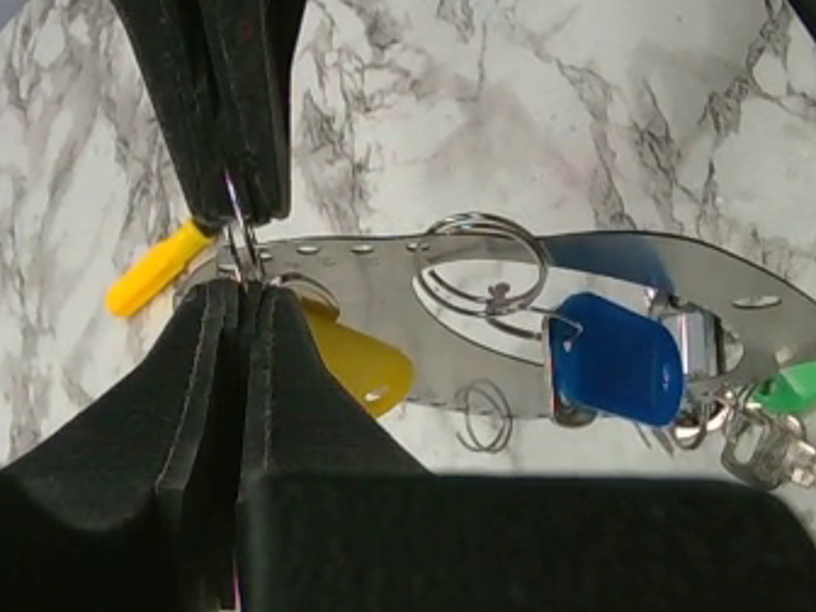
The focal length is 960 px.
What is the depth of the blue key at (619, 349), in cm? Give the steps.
True span ≈ 2.1 cm
Endpoints: (602, 412), (631, 311)
Span in pixels = √((631 − 602)² + (412 − 311)²) = 105 px
Depth = focal length × true span ÷ span in pixels = 960 × 2.1 ÷ 105 = 19.2 cm
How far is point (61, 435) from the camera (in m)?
0.089
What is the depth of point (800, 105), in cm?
31.4
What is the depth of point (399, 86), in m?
0.450
